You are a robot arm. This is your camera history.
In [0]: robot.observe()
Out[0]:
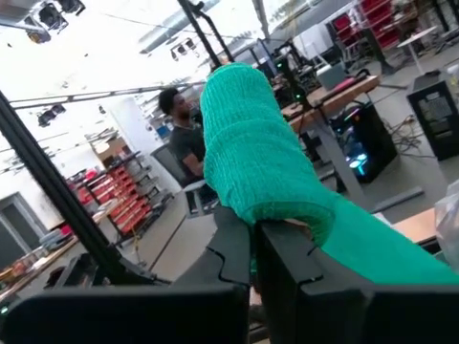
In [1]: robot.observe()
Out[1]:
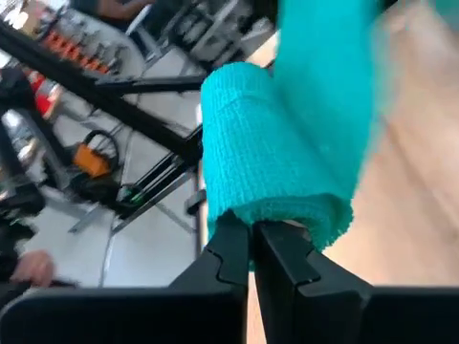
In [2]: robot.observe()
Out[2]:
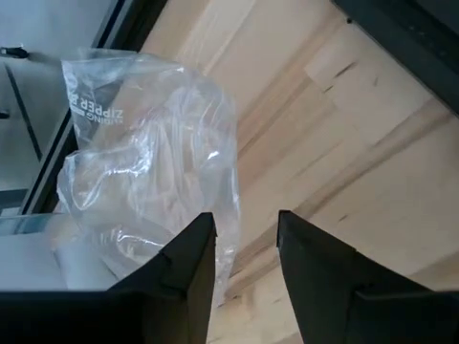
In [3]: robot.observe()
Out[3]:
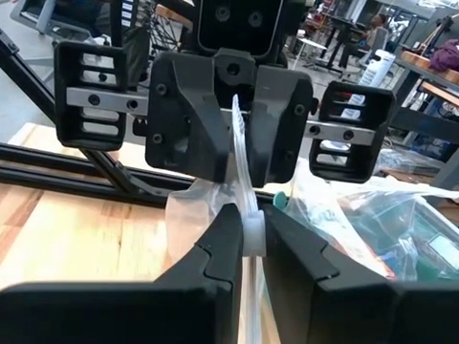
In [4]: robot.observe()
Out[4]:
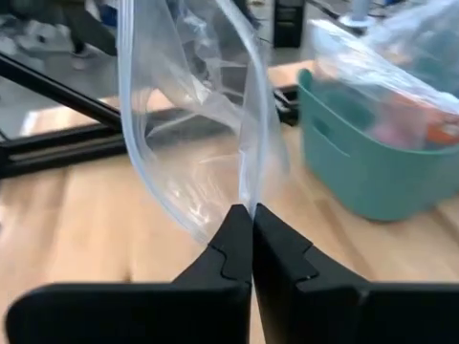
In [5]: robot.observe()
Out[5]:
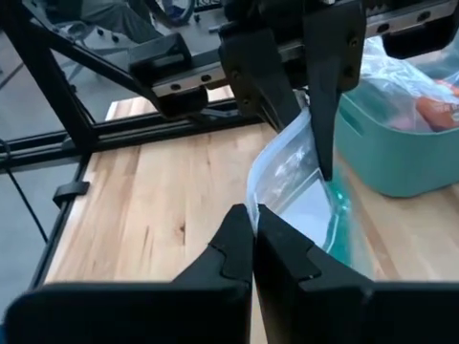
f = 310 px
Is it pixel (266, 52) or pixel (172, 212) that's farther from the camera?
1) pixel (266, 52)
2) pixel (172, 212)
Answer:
2) pixel (172, 212)
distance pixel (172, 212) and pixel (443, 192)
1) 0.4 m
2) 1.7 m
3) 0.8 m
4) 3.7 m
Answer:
1) 0.4 m
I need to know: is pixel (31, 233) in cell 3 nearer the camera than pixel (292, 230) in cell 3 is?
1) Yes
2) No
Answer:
2) No
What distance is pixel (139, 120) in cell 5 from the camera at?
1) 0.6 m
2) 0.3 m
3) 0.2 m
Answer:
1) 0.6 m
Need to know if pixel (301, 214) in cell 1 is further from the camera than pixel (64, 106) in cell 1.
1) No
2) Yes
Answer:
1) No
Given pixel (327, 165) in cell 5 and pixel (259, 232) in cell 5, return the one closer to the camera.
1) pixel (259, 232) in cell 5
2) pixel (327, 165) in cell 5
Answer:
1) pixel (259, 232) in cell 5
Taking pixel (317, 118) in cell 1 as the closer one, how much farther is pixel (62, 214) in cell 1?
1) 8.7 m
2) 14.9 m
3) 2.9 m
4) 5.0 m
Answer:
3) 2.9 m
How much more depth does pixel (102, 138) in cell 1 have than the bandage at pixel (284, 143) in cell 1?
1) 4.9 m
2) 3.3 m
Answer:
2) 3.3 m
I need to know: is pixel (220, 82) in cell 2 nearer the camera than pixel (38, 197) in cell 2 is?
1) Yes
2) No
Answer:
1) Yes
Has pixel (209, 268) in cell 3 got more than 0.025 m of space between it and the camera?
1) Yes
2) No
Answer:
1) Yes
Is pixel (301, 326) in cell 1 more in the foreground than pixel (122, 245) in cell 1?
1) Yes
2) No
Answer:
1) Yes
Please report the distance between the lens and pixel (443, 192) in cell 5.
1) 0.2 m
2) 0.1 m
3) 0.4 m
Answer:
3) 0.4 m
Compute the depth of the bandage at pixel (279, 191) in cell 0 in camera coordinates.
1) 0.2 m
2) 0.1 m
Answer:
2) 0.1 m
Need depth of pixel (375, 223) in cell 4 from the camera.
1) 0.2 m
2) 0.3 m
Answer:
2) 0.3 m
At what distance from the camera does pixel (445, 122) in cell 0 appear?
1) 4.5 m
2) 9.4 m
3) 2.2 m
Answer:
3) 2.2 m
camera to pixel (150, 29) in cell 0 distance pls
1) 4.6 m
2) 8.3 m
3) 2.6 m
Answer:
1) 4.6 m
